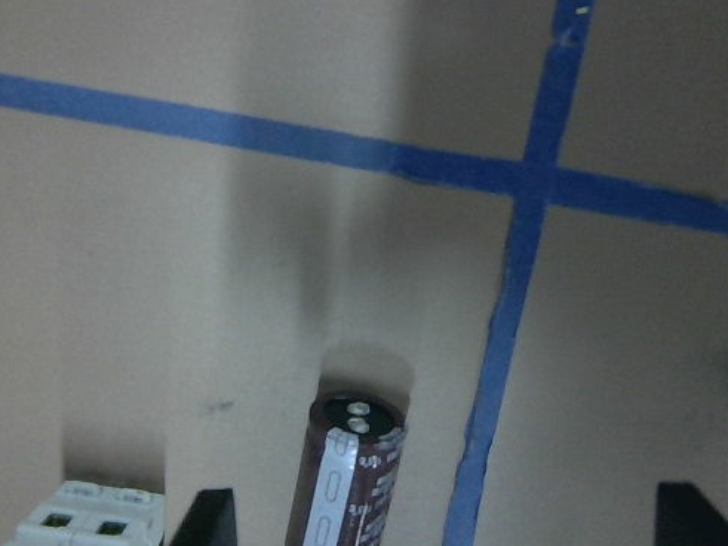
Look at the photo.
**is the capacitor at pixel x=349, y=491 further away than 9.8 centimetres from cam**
Yep.

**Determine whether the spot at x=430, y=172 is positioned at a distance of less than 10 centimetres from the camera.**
Nope.

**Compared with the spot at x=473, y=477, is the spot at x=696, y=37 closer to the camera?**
Yep.

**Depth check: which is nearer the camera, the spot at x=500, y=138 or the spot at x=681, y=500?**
The spot at x=681, y=500 is nearer the lens.

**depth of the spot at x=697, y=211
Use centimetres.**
Estimated at 19.5 centimetres.

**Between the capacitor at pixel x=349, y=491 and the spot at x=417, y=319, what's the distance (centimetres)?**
I'd say 5.5 centimetres.

